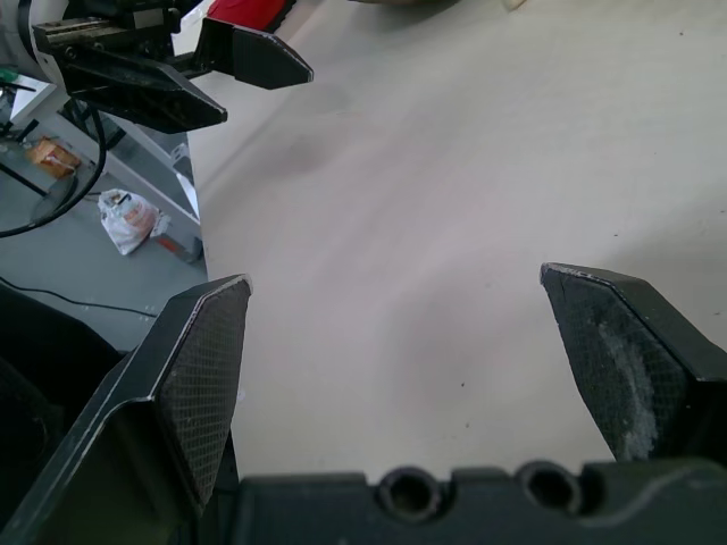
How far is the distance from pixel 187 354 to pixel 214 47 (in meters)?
0.233

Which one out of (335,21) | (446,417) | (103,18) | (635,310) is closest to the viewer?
(635,310)

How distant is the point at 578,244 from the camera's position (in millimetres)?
151

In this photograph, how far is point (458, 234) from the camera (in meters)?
0.180

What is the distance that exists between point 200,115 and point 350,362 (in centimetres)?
12.5

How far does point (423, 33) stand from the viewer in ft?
0.893

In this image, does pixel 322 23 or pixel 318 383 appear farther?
pixel 322 23

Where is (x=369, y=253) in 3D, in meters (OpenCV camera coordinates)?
(0.004, -0.008, 0.199)

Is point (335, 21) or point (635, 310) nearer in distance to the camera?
point (635, 310)

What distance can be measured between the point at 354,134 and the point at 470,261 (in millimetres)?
122

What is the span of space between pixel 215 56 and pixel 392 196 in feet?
0.450

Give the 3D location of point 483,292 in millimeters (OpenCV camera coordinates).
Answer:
(44, 7, 159)

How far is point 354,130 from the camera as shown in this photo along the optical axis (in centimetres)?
25.6

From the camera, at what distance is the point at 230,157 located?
31.8 cm

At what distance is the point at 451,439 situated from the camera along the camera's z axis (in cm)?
13.6

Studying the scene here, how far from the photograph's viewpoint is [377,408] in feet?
0.514

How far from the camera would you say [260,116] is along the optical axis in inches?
12.91

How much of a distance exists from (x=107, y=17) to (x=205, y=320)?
22.2 centimetres

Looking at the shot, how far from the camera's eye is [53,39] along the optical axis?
19.6 cm

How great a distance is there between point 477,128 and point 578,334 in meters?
0.145

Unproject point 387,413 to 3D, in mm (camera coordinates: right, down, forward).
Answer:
(9, 50, 154)

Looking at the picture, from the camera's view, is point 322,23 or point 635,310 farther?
point 322,23

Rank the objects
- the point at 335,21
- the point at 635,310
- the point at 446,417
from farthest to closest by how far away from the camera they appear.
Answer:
the point at 335,21 > the point at 446,417 > the point at 635,310
